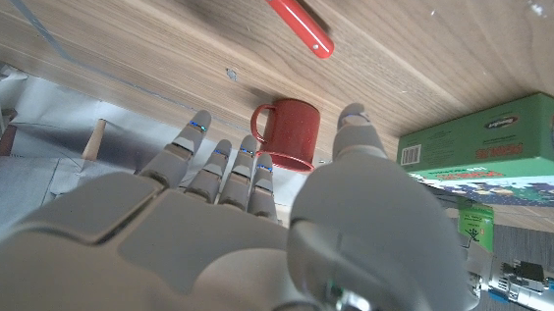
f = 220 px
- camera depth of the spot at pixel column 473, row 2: 142 mm
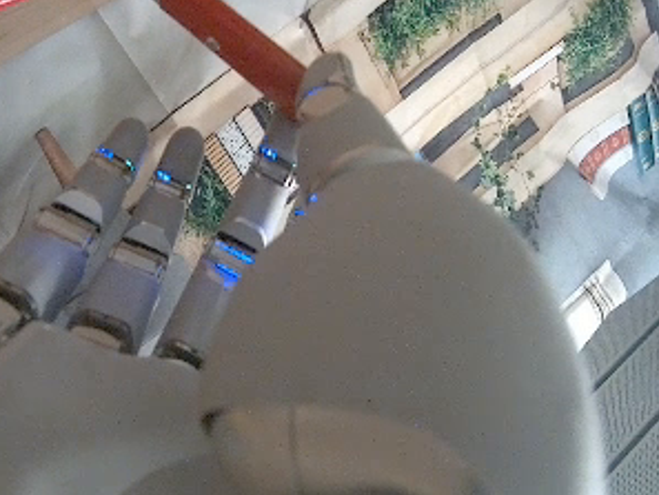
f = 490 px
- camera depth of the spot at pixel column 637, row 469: 1449 mm
